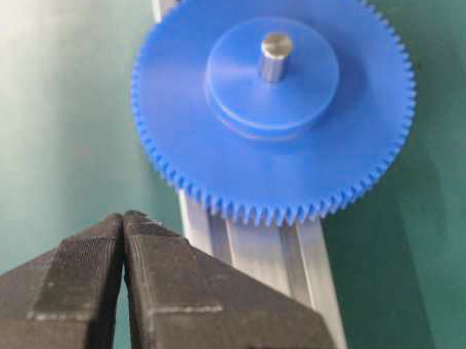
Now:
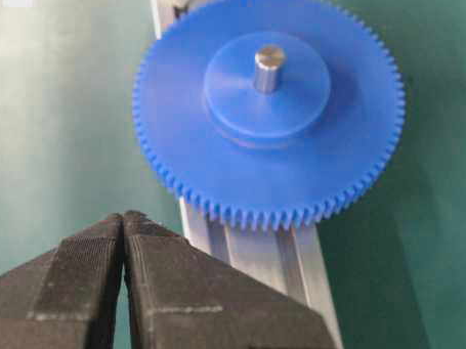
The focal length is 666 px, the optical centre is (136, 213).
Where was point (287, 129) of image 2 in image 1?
[294, 121]
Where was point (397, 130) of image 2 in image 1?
[407, 122]
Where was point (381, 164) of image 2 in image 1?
[389, 158]
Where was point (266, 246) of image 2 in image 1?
[269, 241]
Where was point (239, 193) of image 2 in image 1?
[242, 189]
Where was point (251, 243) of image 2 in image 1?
[254, 237]
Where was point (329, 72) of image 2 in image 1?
[337, 60]
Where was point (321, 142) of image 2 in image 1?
[328, 135]
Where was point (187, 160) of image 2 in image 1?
[189, 152]
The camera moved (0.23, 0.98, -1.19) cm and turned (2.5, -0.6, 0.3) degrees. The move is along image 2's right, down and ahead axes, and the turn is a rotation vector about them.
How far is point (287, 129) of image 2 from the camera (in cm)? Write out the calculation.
Match in image 1: (294, 121)
Lens distortion: small
Without the rotation = (294, 121) rotated by (-2.5, 0.6, -0.3) degrees = (300, 149)
Disparity in y = 149 − 129 = 20 px
Pixels from centre = 149 − 213 = -64 px
Depth = (focal length × move down − pixels from centre × move ahead) / disparity = (666 × 0.98 − (-64) × (-1.19)) / 20 = (652.68 − 76.16) / 20 = 576.52 / 20 = 28.8 cm
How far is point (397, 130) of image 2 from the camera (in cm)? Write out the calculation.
Match in image 1: (407, 122)
Lens distortion: small
Without the rotation = (407, 122) rotated by (-2.5, 0.6, -0.3) degrees = (413, 150)
Disparity in y = 150 − 130 = 20 px
Pixels from centre = 150 − 213 = -63 px
Depth = (focal length × move down − pixels from centre × move ahead) / disparity = (666 × 0.98 − (-63) × (-1.19)) / 20 = (652.68 − 74.97) / 20 = 577.71 / 20 = 28.9 cm
